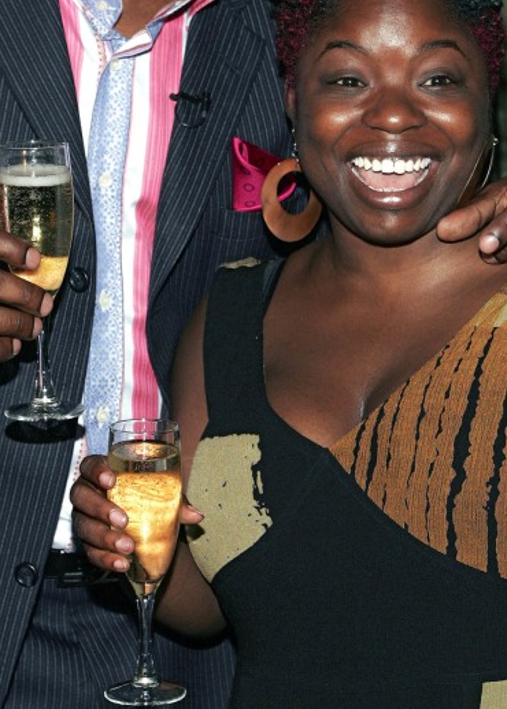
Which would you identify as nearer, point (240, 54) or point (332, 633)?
point (332, 633)

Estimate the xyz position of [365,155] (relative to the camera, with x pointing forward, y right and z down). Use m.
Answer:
(2.05, 0.13, -0.23)

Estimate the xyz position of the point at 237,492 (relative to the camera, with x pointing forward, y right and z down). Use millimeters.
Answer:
(2033, -18, 160)

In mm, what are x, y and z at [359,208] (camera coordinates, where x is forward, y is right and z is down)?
(2078, 127, -174)

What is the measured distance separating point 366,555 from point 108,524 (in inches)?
11.5

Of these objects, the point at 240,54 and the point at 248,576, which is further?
the point at 240,54

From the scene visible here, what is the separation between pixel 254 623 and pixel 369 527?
185mm

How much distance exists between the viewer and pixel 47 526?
219cm

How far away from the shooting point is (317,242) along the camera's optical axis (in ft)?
7.51

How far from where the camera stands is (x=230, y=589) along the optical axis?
2038 millimetres

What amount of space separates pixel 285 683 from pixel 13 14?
897mm

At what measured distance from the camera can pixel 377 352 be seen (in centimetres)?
208

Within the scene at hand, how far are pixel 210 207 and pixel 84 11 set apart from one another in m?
0.31

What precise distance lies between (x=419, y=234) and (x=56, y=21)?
1.78 ft

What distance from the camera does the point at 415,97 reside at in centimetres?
205

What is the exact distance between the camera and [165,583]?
2.22m

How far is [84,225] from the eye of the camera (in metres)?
2.17

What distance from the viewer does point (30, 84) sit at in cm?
218

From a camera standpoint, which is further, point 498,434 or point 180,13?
point 180,13

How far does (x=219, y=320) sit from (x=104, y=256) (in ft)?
0.61

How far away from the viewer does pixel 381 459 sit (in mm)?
1970
